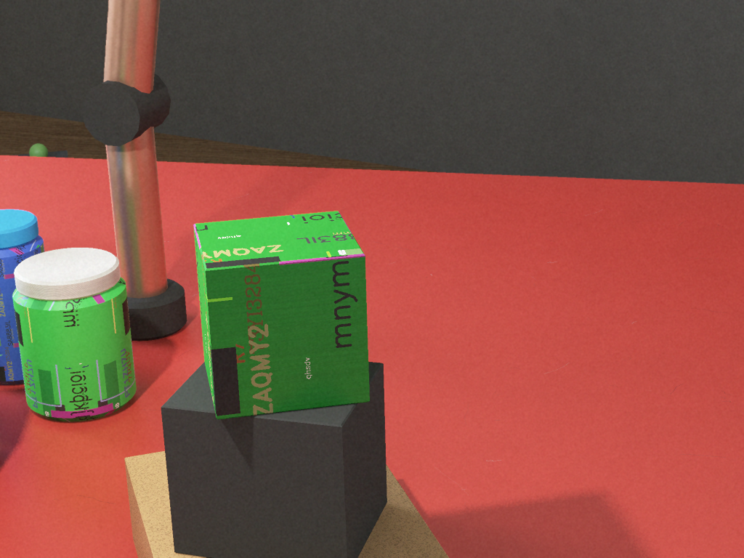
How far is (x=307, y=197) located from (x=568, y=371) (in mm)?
522

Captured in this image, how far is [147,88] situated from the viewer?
1.06 meters

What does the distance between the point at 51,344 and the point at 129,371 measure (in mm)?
69

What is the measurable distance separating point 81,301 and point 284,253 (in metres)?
0.35

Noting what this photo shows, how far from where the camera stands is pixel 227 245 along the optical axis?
0.66 meters

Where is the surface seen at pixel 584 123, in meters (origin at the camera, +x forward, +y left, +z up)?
(4.341, -0.695, 0.510)

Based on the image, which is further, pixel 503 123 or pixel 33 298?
pixel 503 123

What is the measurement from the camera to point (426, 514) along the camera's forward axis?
33.53 inches

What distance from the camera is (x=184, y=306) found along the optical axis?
1.14 meters

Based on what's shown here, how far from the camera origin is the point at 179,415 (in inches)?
26.62

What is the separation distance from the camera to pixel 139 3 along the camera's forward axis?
1.03 m

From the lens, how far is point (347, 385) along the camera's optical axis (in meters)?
0.67

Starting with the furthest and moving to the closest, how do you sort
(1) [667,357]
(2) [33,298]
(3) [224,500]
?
(1) [667,357]
(2) [33,298]
(3) [224,500]

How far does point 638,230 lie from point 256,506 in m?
0.77

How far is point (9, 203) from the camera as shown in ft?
4.91

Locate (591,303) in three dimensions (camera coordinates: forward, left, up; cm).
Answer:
(117.5, -19.4, -2.2)
